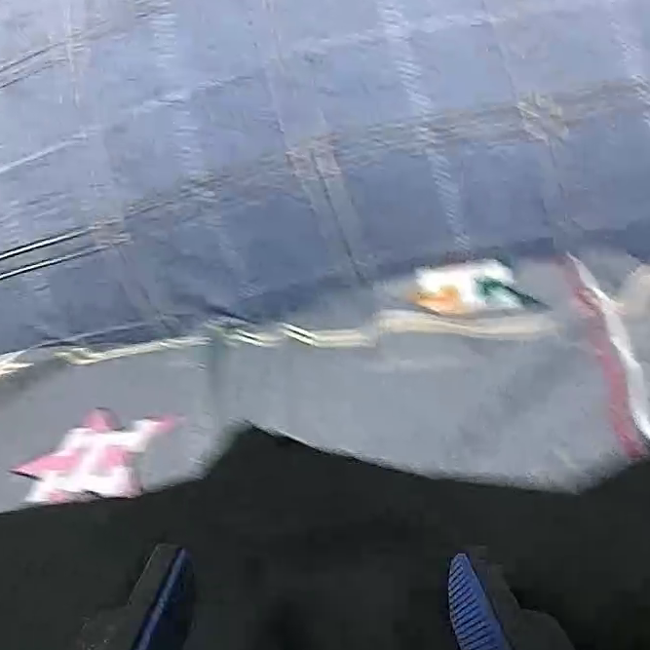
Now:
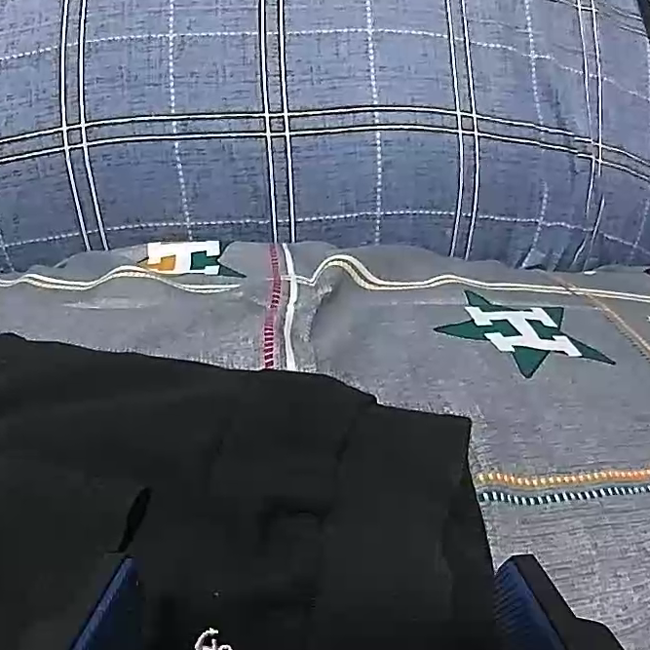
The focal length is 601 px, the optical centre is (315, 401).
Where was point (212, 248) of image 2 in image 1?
[497, 272]
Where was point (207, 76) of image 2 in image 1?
[445, 71]
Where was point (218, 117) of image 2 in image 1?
[470, 116]
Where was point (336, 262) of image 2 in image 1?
out of view
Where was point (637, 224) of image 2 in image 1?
out of view
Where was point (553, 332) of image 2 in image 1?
out of view
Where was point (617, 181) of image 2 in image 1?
out of view
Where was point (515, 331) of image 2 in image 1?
out of view
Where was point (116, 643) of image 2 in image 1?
on the gripper
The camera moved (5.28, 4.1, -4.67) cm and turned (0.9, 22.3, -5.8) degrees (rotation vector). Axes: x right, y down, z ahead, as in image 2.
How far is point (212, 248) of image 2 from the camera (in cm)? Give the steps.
Match in image 1: (497, 272)
Lens distortion: too large to triangulate
Depth ≈ 44.7 cm
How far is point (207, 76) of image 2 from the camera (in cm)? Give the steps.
Match in image 1: (445, 71)
Lens distortion: too large to triangulate
Depth ≈ 41.0 cm
